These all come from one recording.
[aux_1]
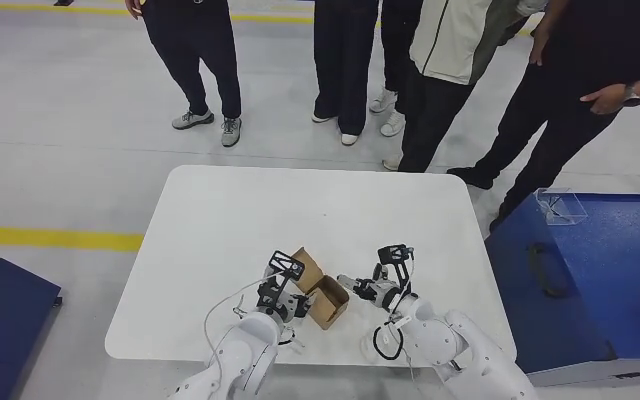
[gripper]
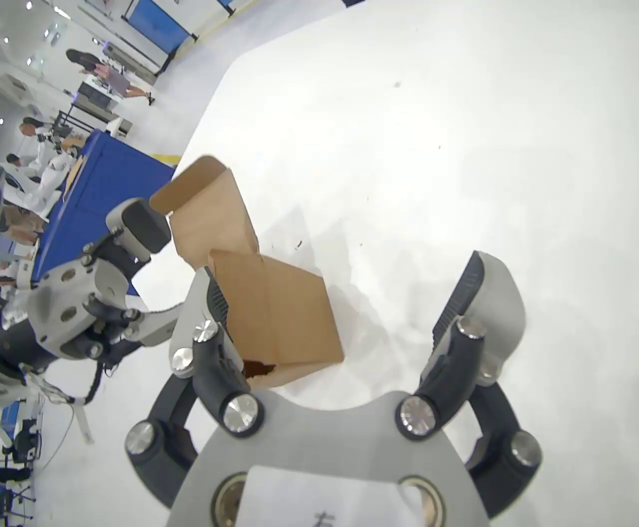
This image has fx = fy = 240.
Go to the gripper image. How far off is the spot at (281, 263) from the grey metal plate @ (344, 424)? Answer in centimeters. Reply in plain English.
Straight line: 15.0 cm.

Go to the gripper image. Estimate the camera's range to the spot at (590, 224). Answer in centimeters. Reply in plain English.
Depth: 13.9 cm.

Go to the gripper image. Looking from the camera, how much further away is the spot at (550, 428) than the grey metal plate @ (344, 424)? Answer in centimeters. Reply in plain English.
Around 6.6 cm deeper.

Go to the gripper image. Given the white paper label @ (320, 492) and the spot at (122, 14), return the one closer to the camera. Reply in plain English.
the white paper label @ (320, 492)

